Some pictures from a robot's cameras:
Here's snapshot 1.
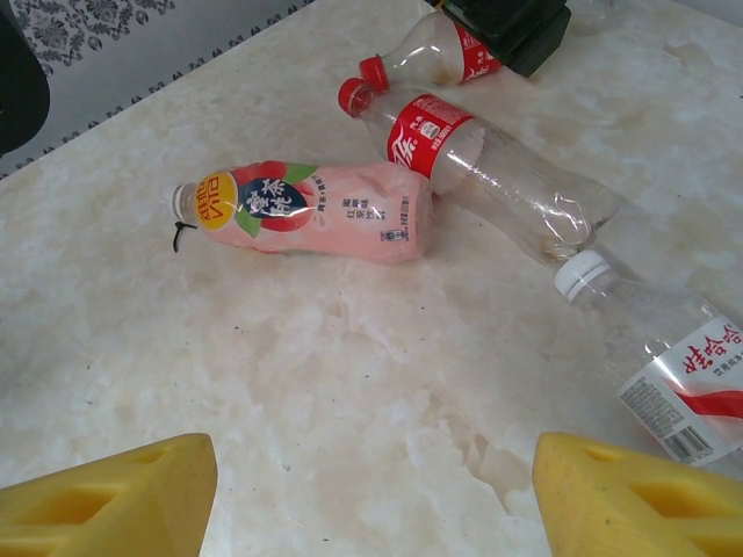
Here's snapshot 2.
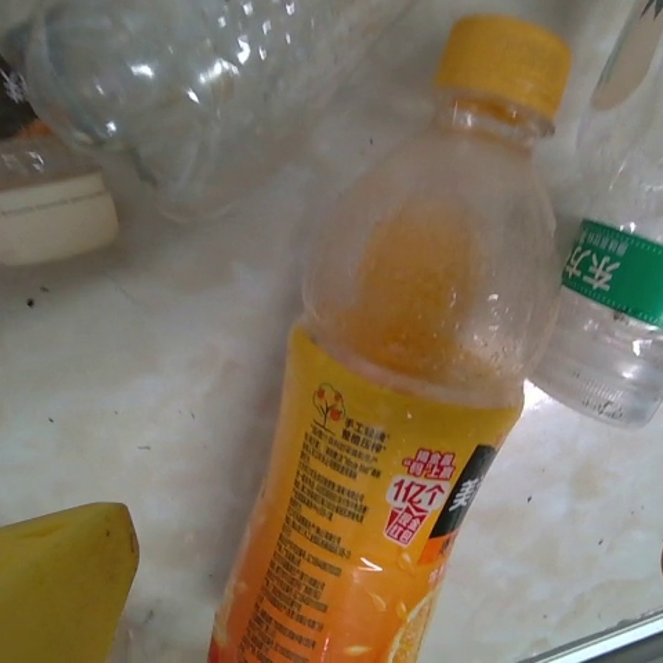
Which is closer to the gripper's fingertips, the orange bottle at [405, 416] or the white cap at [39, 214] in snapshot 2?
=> the orange bottle
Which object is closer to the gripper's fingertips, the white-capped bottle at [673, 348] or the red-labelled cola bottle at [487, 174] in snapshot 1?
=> the white-capped bottle
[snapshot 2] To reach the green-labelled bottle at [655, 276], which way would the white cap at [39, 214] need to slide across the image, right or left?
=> right
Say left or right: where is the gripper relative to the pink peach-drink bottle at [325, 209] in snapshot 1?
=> right
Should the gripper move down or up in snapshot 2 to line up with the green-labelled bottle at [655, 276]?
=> up
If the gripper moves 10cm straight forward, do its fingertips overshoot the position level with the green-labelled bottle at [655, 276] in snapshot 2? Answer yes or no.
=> yes
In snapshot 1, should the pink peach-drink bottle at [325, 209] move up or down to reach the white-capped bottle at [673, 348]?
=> down
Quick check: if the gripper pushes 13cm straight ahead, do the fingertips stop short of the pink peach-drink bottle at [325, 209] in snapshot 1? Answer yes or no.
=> yes
